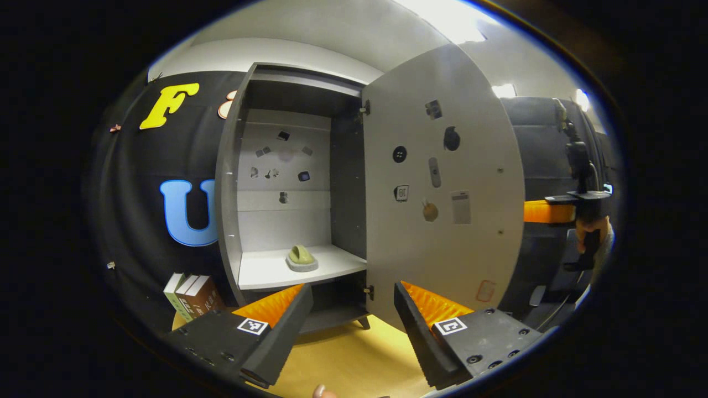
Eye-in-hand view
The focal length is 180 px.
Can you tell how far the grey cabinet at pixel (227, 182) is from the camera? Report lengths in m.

Around 0.332 m

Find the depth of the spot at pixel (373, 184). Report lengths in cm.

Around 44.5 cm

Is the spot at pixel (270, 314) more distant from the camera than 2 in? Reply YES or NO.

YES

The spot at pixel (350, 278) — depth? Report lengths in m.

Around 0.544 m

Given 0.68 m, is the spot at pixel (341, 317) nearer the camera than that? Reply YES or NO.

YES

